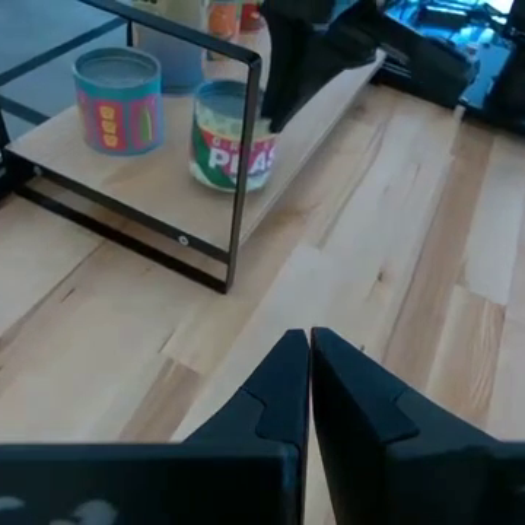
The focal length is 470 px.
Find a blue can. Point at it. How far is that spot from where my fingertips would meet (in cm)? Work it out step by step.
Where the fingertips would meet: pixel (308, 350), depth ≈ 11.0 cm
Blue can: pixel (117, 99), depth ≈ 33.6 cm
Ahead = object depth − fingertip depth = 33.6 − 11.0 = 22.6 cm
Right of the fingertips ≈ -11.5 cm
Down from the fingertips ≈ -13.9 cm
Straight-line distance = √(ahead² + right² + down²) = √(22.6² + (-11.5)² + (-13.9)²) = 28.9 cm
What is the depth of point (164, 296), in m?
0.344
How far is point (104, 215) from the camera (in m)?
0.389
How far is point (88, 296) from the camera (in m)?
0.335
